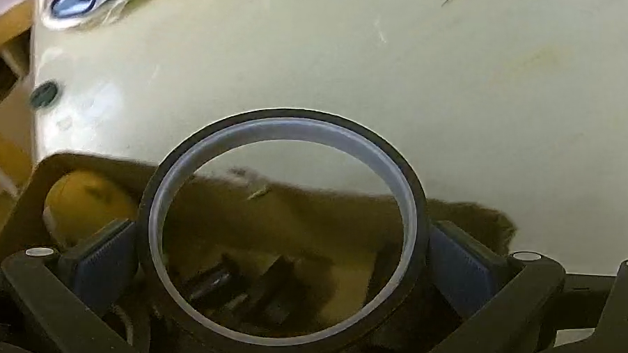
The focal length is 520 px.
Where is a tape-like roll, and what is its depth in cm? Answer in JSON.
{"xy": [257, 126], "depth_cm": 16.4}
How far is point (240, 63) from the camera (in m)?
0.394
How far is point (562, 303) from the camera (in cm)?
7.9
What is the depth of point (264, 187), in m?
0.221
